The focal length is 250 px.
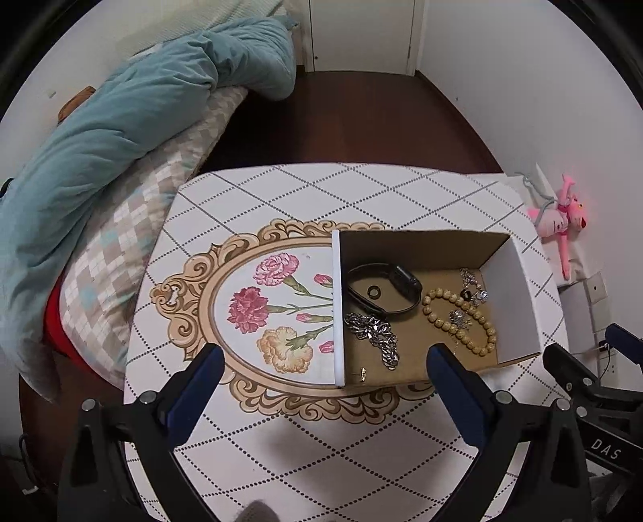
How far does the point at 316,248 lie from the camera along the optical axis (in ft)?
0.89

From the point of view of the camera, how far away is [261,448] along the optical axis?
7.13 inches

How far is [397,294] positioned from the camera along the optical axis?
0.24m

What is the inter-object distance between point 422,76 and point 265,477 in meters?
2.38

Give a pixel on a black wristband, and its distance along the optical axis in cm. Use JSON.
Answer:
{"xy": [382, 293], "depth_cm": 24.2}

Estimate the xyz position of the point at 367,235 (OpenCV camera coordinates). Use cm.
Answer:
(3.6, -3.1, 19.8)

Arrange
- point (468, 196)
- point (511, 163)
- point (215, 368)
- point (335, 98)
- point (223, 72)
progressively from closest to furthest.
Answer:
1. point (215, 368)
2. point (468, 196)
3. point (223, 72)
4. point (511, 163)
5. point (335, 98)

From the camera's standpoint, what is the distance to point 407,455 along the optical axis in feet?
0.57

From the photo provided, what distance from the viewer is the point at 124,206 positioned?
285 millimetres

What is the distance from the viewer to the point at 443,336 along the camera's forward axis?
221 mm

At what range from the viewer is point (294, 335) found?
0.23 m

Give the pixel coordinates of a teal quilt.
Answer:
[121, 133]

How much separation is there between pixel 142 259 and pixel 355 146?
40.26 inches

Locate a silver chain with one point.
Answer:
(374, 337)

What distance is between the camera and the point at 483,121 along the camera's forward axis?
0.91 m

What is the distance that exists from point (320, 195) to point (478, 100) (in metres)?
1.30

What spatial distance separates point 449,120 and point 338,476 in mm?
1725

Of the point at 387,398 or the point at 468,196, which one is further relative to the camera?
the point at 468,196

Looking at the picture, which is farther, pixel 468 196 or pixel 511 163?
pixel 511 163

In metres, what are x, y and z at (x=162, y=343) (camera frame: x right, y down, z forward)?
(-0.181, 0.079, 0.225)
